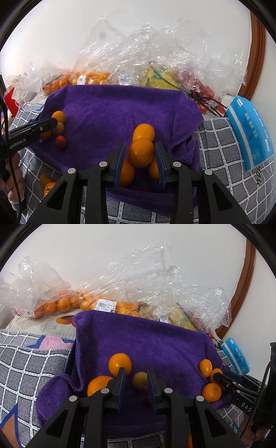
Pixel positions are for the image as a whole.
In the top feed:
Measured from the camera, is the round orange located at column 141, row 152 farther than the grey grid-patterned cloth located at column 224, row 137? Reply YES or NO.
NO
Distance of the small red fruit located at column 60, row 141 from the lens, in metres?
0.145 metres
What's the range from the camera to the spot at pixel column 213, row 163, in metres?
0.135 metres
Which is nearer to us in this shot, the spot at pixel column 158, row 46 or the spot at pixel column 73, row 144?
the spot at pixel column 73, row 144
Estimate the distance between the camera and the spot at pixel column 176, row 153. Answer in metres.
0.126 metres
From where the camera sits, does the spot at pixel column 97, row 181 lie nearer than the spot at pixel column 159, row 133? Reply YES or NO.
YES
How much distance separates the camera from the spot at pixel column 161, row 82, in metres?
0.247 metres
